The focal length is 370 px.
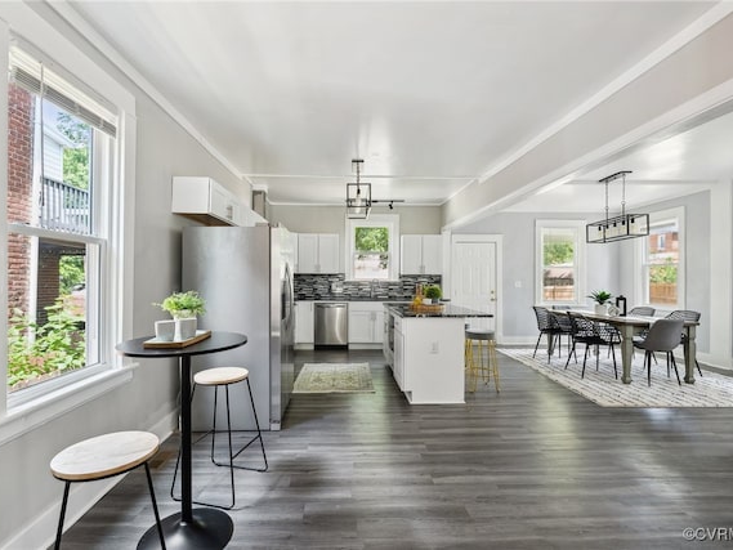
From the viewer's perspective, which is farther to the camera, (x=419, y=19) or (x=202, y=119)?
(x=202, y=119)

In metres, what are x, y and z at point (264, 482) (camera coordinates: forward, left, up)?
(2.33, 0.65, -1.31)

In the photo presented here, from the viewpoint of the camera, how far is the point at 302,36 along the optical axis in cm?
216

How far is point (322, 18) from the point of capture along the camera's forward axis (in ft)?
6.61

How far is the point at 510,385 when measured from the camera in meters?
4.58

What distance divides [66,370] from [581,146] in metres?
3.90

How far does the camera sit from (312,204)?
7.11 m

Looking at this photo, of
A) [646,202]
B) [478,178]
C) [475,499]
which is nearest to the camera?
[475,499]

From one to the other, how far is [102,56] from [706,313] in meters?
7.95

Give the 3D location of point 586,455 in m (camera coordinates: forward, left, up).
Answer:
(2.83, -1.62, -1.34)

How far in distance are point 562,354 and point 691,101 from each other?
5.19 m

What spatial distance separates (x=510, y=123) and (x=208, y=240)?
2898mm

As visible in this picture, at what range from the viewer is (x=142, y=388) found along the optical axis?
264 centimetres

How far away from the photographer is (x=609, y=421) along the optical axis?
350 cm

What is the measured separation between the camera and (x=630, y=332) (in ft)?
15.8

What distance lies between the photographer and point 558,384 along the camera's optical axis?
4.65 metres

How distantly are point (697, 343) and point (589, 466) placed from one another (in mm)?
4946

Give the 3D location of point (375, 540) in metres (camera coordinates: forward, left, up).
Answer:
(1.85, -0.04, -1.31)

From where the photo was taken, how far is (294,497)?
2.18m

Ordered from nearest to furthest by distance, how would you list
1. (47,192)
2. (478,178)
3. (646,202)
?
(47,192) → (478,178) → (646,202)

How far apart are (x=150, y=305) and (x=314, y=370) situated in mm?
2770

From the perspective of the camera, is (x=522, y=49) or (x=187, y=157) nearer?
(x=522, y=49)

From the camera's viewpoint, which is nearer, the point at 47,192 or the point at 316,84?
the point at 47,192
